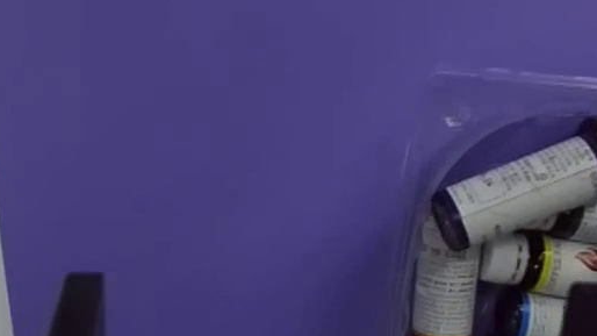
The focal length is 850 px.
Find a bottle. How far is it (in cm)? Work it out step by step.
Pixel: (558, 179)
Edge pixels: (536, 153), (563, 210)
Size in the image = √((563 − 536)² + (210 − 153)²) = 63 px
Physical size ≈ 2.2 cm
Depth = focal length × physical size / size in the image = 850 × 2.2 / 63 = 29.7 cm
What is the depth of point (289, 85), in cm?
34.6
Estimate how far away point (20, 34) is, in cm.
35.1
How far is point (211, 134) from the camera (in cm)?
35.4
